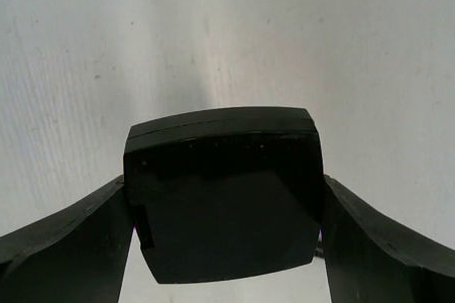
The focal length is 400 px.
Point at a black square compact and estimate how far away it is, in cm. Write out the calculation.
Position in the image: (223, 192)
Endpoints: (129, 207), (324, 180)
Apparent size = sqrt((324 - 129)^2 + (207 - 180)^2) = 197 px
Physical size ≈ 6.7 cm
Distance from the camera = focal length * physical size / apparent size = 400 * 6.7 / 197 = 13.6 cm
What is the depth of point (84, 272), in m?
0.099
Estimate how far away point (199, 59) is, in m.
0.268
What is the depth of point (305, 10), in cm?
27.8
